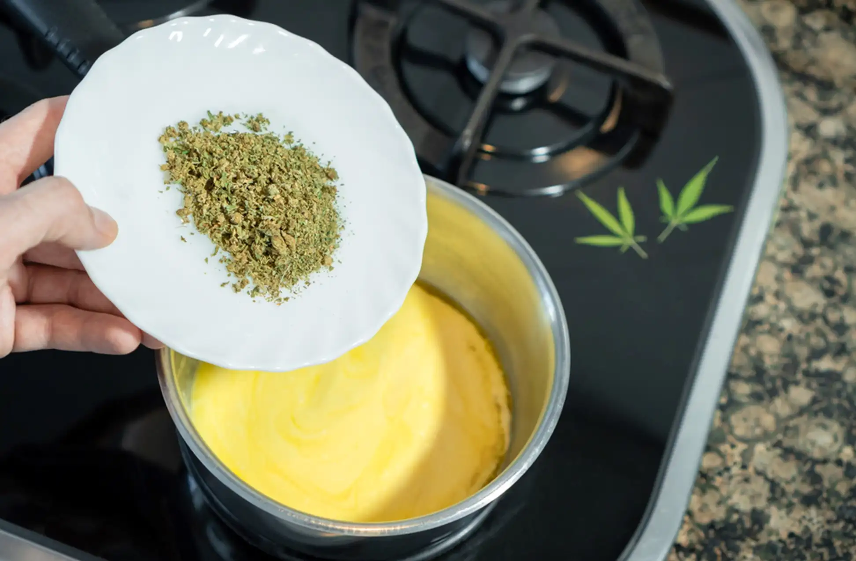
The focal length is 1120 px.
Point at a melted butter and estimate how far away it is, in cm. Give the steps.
Pixel: (368, 421)
Endpoints: (209, 446), (507, 397)
Apparent size = sqrt((507 - 209)^2 + (446 - 397)^2) = 302 px
Real size: about 13.3 cm
Depth = focal length * real size / apparent size = 1120 * 13.3 / 302 = 49.3 cm
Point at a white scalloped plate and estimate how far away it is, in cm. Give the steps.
Pixel: (154, 226)
Endpoints: (100, 59), (385, 320)
Apparent size = sqrt((385 - 100)^2 + (320 - 59)^2) = 386 px
Real size: about 15.6 cm
Depth = focal length * real size / apparent size = 1120 * 15.6 / 386 = 45.3 cm
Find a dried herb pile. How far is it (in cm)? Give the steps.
Pixel: (255, 200)
Endpoints: (185, 121), (317, 270)
Apparent size = sqrt((317 - 185)^2 + (270 - 121)^2) = 199 px
Real size: about 8.0 cm
Depth = focal length * real size / apparent size = 1120 * 8.0 / 199 = 45.0 cm
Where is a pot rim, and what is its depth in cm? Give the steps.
Pixel: (465, 504)
Endpoints: (245, 500), (564, 319)
Apparent size = sqrt((564 - 245)^2 + (500 - 319)^2) = 367 px
Real size: about 13.9 cm
Depth = focal length * real size / apparent size = 1120 * 13.9 / 367 = 42.4 cm
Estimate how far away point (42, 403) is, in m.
0.469
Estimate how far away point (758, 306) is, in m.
0.542
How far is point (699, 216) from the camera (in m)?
0.535
